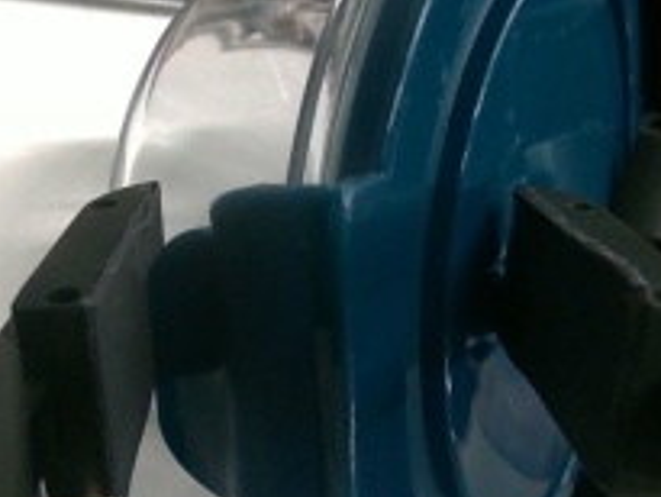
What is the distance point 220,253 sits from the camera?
8.8 centimetres

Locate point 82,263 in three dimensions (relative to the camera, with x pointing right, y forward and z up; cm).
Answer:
(-3.1, 8.6, -0.2)

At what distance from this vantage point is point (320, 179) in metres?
0.094

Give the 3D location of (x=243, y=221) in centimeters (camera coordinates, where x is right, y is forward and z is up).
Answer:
(-1.1, 8.6, 0.3)

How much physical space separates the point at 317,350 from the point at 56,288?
1.26 inches

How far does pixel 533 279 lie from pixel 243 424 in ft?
0.156

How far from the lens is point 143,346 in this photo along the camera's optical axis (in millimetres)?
96

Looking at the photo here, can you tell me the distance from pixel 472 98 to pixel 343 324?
0.039m

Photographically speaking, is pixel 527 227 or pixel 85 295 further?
pixel 527 227

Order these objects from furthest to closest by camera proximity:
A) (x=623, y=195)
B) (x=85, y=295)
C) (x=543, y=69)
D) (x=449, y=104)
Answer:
1. (x=623, y=195)
2. (x=543, y=69)
3. (x=449, y=104)
4. (x=85, y=295)

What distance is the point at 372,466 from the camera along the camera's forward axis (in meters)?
0.092

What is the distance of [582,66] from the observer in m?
0.157

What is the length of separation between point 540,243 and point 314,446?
0.145 feet

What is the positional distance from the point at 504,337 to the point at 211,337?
0.051 metres

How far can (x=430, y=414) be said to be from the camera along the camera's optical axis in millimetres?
104

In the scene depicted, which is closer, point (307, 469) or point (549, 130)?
point (307, 469)

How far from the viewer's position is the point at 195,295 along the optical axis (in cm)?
9.8

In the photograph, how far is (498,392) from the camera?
0.134m

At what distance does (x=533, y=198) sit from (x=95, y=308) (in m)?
0.068

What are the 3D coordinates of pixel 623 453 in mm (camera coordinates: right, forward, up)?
(35, 86, -25)

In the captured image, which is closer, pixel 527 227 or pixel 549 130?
pixel 527 227

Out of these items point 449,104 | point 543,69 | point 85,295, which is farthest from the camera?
point 543,69

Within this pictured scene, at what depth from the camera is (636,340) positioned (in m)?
0.081
